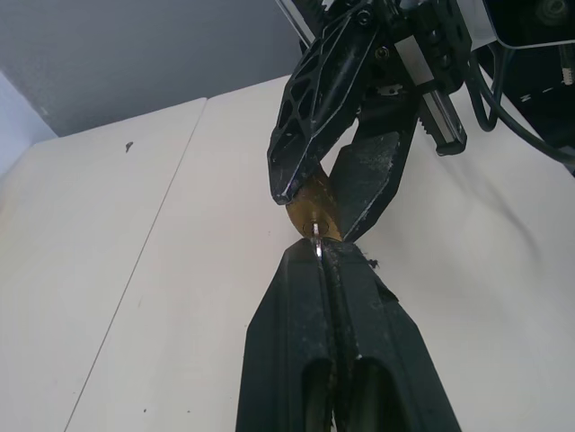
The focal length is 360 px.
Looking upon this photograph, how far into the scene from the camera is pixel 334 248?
0.084 m

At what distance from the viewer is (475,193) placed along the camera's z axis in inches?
10.25

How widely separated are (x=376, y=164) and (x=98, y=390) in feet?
0.845

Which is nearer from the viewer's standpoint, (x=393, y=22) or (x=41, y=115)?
(x=393, y=22)

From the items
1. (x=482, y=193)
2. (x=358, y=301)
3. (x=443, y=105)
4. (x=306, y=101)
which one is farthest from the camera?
(x=482, y=193)

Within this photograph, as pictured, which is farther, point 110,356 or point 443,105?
point 110,356

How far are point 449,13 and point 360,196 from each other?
2.68 inches

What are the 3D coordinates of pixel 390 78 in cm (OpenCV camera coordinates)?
(3.8, -5.2, 13.0)

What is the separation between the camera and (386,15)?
115mm

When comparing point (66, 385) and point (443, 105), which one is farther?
point (66, 385)

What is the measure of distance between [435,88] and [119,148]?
533mm

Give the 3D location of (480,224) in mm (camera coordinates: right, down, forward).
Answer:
(133, 5, 243)

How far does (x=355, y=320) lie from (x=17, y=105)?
2.524ft

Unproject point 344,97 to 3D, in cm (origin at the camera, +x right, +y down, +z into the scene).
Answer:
(1.7, -3.5, 10.4)

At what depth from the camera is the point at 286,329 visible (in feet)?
0.200

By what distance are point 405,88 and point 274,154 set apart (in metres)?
0.063

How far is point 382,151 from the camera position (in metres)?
0.123

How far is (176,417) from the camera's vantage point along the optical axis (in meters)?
0.219

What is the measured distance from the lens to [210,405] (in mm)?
218

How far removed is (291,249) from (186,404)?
0.606 feet

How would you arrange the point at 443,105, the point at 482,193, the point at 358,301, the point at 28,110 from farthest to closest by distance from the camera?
the point at 28,110, the point at 482,193, the point at 443,105, the point at 358,301

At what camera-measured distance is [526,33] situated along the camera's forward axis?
114mm

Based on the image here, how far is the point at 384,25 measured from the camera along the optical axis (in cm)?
11.7
